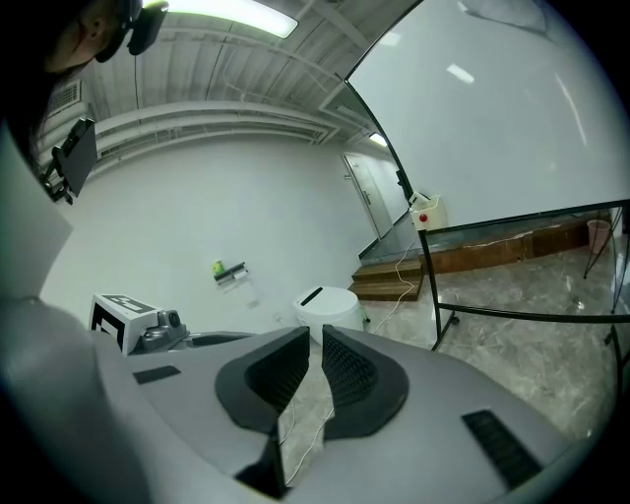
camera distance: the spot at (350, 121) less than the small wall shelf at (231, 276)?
no

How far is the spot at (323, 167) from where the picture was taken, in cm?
231.7 cm

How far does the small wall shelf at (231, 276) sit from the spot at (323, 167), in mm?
2172 mm

